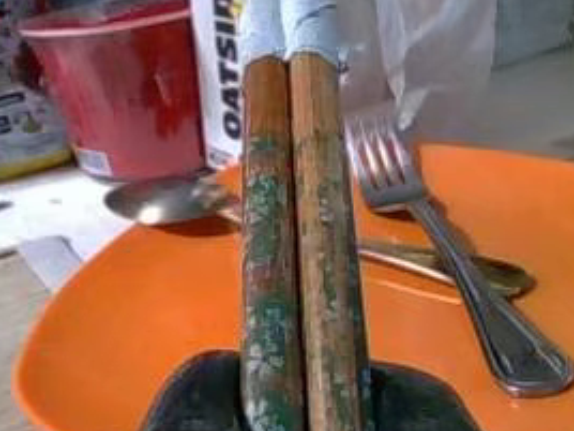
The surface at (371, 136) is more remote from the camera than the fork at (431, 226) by 7.5 centimeters.
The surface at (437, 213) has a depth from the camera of 32.7 centimeters.
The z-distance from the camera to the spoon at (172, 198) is 38.0 centimeters.
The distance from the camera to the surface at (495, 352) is 25.0 centimeters.
